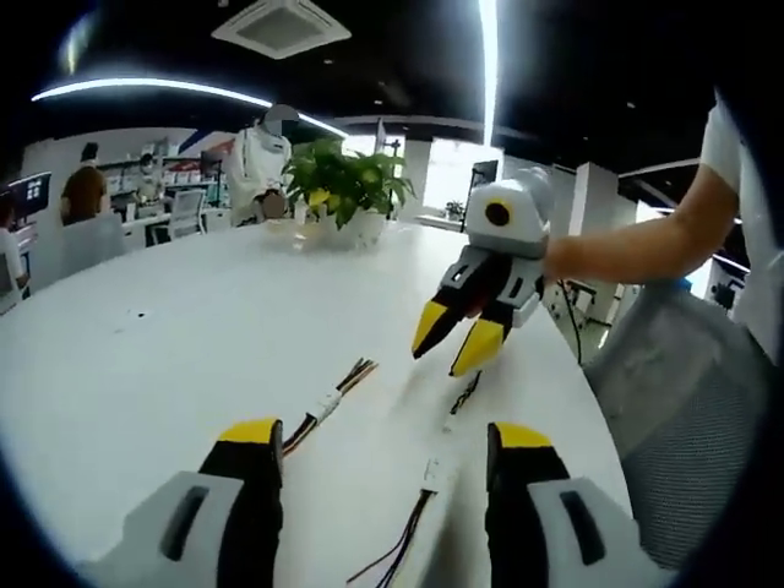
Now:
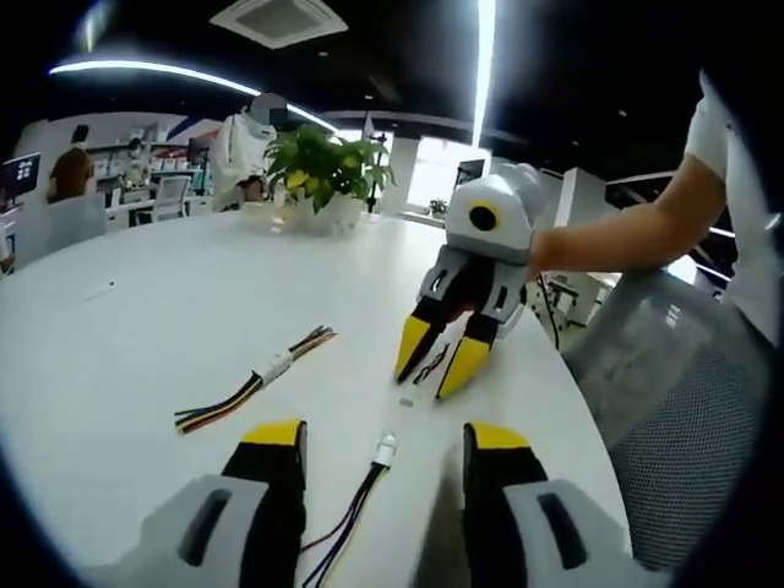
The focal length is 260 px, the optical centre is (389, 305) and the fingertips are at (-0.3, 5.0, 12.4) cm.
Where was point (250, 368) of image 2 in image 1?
[301, 407]
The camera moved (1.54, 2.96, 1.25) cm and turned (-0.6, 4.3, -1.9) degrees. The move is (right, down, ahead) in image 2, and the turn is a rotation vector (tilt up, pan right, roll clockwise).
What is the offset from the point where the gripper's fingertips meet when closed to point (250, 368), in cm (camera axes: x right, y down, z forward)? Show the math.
Match in image 1: (301, 407)
Lens distortion: too large to triangulate
Estimated depth: about 16.6 cm
Right of the camera: about -10.1 cm
Down from the camera: about 4.6 cm
Offset = (right, down, depth) - fingertips = (-10.1, 4.6, 16.6) - (-0.3, 5.0, 12.4) = (-9.8, -0.4, 4.2) cm
Between the fingers? no
